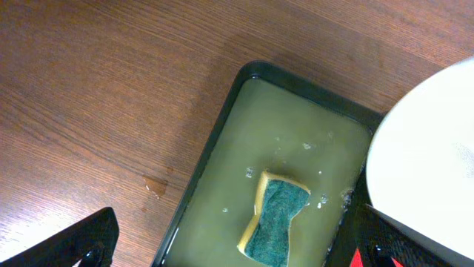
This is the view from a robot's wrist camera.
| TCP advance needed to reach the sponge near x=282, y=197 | 0.130 m |
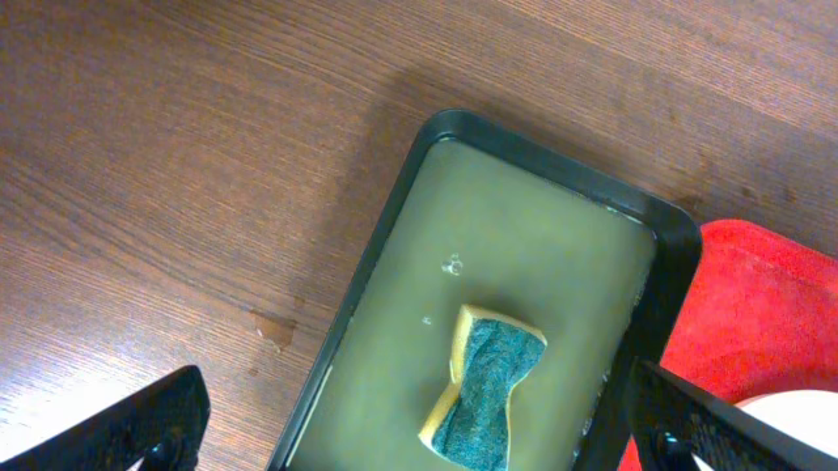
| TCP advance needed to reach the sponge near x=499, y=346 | 0.132 m |
